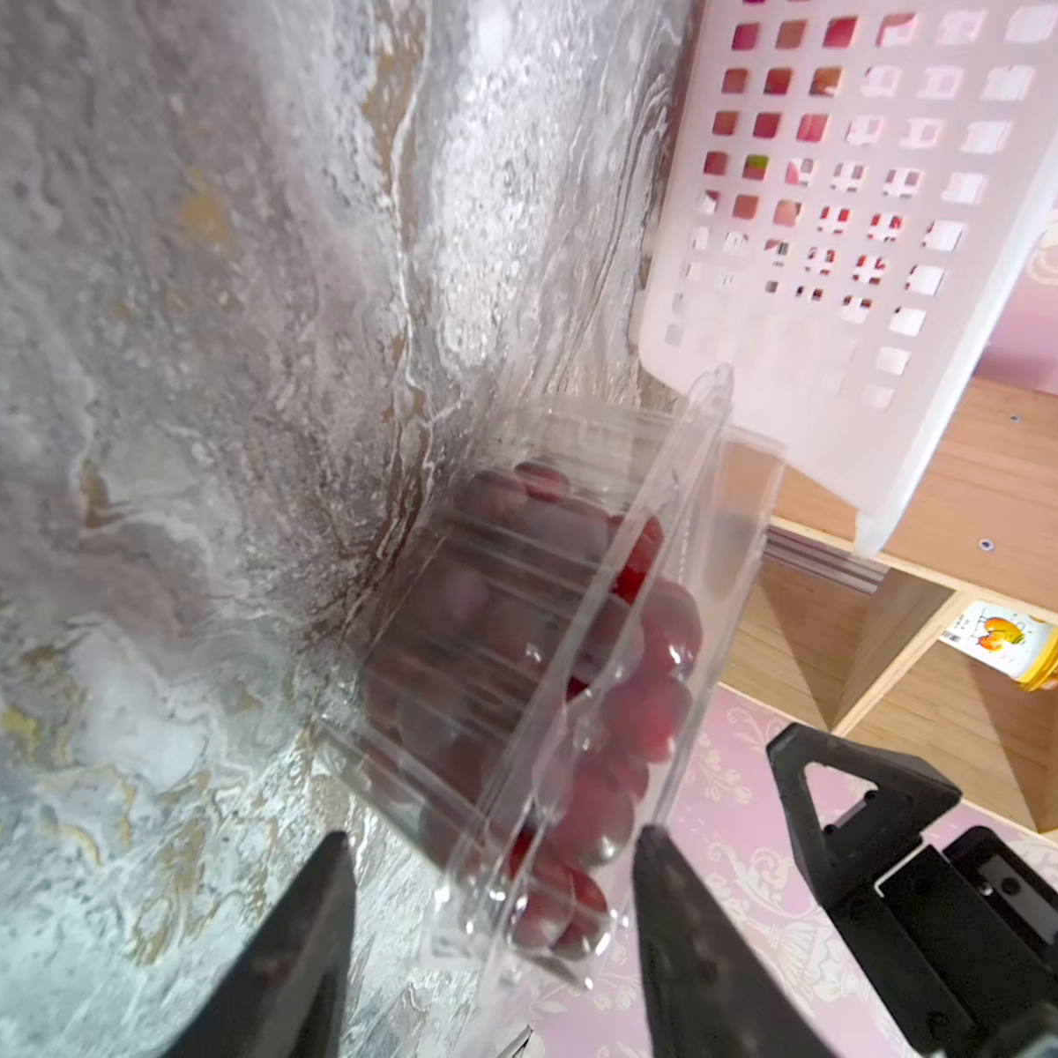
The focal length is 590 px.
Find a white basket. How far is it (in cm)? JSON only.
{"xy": [882, 134], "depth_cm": 16.0}
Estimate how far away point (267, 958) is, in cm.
6.8
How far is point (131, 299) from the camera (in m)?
0.078
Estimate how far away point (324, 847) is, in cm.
8.8
